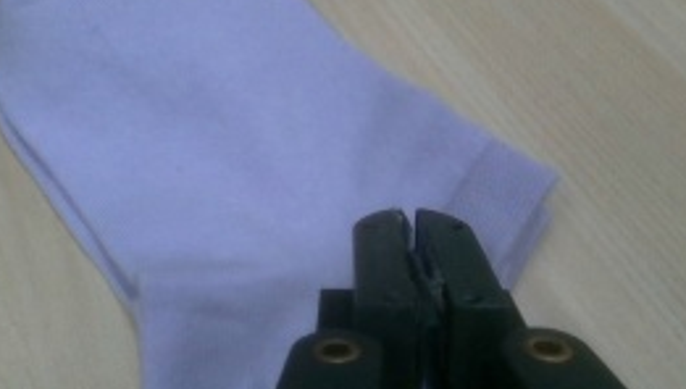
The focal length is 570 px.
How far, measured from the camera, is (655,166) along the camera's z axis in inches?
5.42

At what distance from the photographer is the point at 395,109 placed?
0.148 meters

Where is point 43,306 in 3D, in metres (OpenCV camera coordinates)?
(-0.069, 0.026, 0.131)

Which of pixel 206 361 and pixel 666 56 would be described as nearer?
pixel 206 361

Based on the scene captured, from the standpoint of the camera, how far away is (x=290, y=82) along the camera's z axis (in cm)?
15.5

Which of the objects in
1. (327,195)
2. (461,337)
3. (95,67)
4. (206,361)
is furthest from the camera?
(95,67)

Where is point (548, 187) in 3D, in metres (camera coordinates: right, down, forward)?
(0.049, -0.002, 0.135)

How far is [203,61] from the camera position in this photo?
0.157 m

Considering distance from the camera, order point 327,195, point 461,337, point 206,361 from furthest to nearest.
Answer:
1. point 327,195
2. point 206,361
3. point 461,337

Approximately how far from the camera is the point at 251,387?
10.6 cm

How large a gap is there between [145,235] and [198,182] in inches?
0.70

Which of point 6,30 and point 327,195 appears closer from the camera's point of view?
point 327,195

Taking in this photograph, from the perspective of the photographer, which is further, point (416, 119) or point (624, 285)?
point (416, 119)

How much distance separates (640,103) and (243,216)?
0.105 metres

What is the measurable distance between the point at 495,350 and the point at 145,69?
0.126 m

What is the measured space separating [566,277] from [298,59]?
89 millimetres

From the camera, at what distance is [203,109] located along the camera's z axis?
0.151m

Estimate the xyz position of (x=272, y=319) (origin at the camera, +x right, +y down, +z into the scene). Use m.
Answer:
(-0.014, 0.025, 0.113)

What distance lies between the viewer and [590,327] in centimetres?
12.1

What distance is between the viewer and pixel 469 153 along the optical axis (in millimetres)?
137

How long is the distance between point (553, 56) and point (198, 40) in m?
0.097

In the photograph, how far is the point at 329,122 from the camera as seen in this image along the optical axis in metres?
0.148

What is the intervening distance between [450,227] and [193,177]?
0.077m
